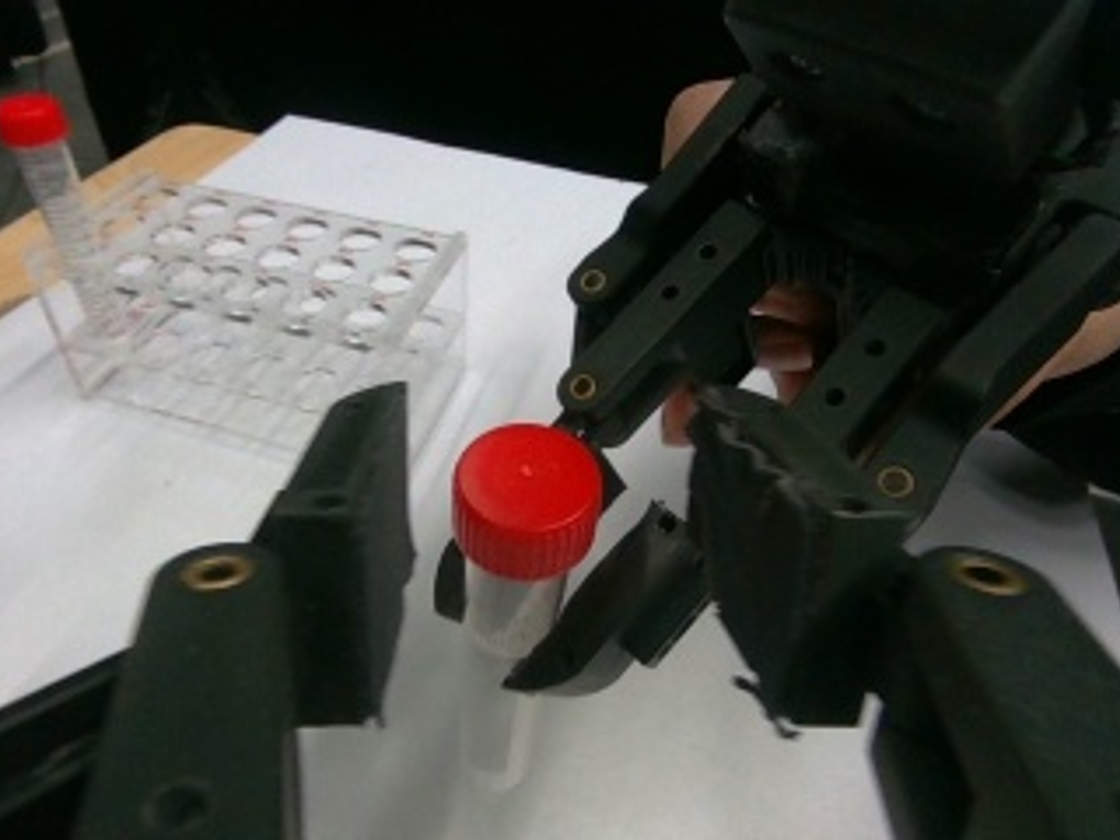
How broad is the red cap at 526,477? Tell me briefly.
The width across the red cap at 526,477 works out to 0.8 inches.
